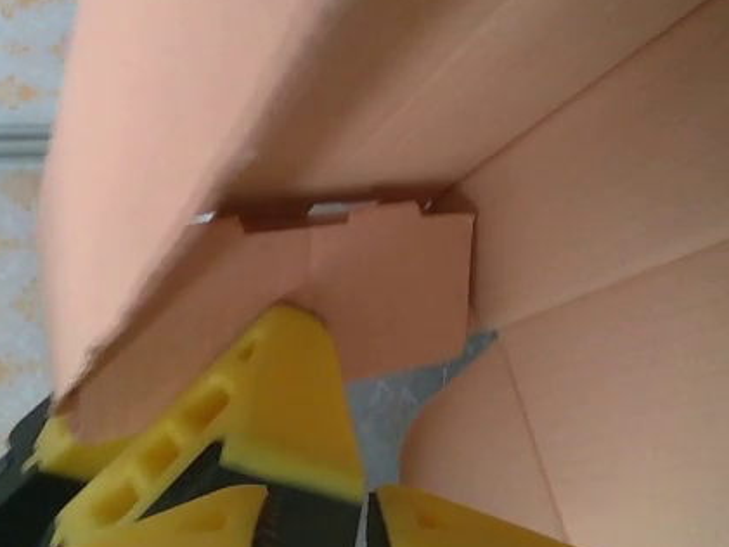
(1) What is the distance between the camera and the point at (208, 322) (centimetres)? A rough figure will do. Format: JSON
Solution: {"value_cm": 14}
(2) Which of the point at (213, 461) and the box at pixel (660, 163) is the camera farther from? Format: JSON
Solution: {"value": "box at pixel (660, 163)"}
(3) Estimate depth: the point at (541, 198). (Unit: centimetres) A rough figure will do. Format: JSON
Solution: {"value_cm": 17}
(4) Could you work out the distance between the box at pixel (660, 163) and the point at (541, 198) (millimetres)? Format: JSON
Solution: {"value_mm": 35}
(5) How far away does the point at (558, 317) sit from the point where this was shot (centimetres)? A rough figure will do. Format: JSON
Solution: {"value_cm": 18}
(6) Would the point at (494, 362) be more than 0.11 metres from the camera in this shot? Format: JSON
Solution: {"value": true}
